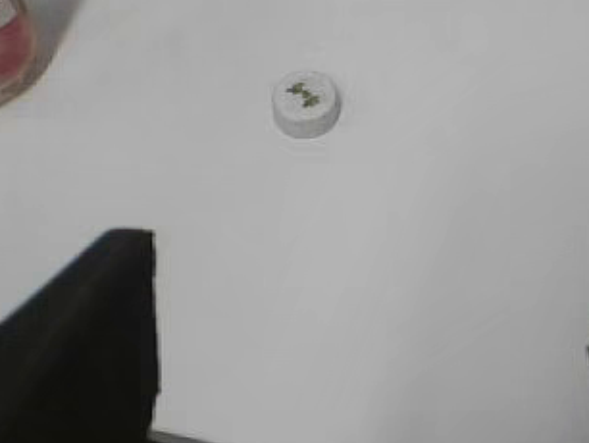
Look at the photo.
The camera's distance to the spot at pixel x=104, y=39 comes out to 0.464 m.
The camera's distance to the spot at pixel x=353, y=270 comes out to 0.390 m.
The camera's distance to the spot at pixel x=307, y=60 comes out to 0.447 m.
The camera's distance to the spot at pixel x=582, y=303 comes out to 0.374 m.
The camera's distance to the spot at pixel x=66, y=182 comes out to 0.423 m.
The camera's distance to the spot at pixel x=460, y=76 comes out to 0.435 m.
